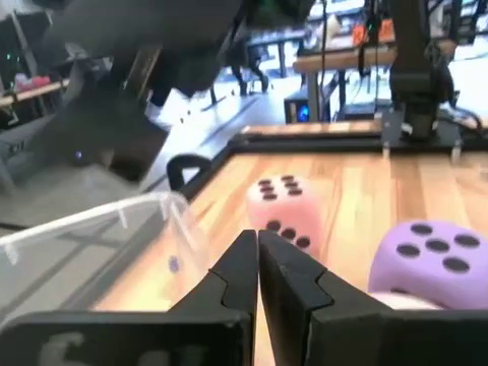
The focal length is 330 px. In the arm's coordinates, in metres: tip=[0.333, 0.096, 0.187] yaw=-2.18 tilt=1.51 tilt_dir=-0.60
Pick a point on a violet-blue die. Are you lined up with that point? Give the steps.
Violet-blue die: pixel (436, 263)
Going straight down, the gripper lands: below the picture
Gap right in the picture: about 0.127 m
Gap up in the picture: about 0.110 m
Picture right, in the arm's axes = (cos(yaw), sin(yaw)) = (cos(-2.18), sin(-2.18)) = (-0.572, -0.820)
Picture up, in the arm's axes = (-sin(yaw), cos(yaw)) = (0.820, -0.572)
Move = gap right * picture right + gap up * picture up = 0.127 * (-0.572, -0.820) + 0.110 * (0.820, -0.572) = (0.018, -0.167) m
Goal = tip + move = (0.333, 0.096) + (0.018, -0.167) = (0.351, -0.071) m
Length of the move = sqrt(0.018^2 + (-0.167)^2) = 0.168 m
Lined up (within 0.02 m)? 0.168 >= 0.02, so no
